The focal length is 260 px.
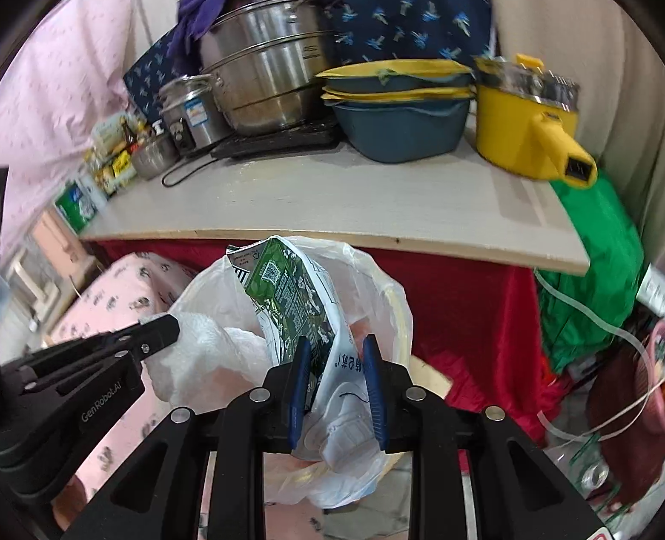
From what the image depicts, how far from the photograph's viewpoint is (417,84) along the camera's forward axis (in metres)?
0.245

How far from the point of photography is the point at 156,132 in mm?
849

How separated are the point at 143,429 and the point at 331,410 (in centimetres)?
22.2

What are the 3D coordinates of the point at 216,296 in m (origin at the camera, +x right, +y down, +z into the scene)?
(-0.141, 0.031, 0.297)

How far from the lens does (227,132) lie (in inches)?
25.10

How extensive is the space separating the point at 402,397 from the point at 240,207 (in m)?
0.345

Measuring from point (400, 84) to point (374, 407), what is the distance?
0.318 m

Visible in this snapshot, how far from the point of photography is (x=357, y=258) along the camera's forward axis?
0.251m

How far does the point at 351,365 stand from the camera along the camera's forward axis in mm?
113

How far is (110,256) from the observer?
0.693 meters

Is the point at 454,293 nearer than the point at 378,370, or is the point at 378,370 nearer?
the point at 378,370

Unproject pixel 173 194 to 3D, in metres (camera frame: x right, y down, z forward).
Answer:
(-0.351, -0.169, 0.490)

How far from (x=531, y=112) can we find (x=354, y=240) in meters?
0.284

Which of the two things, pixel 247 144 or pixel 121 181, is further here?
pixel 121 181

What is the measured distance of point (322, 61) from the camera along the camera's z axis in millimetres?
370

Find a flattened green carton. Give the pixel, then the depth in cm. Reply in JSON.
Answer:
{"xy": [288, 301], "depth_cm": 15.2}

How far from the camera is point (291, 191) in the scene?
0.352 meters

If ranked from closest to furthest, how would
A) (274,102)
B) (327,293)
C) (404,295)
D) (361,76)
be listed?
(327,293)
(404,295)
(361,76)
(274,102)
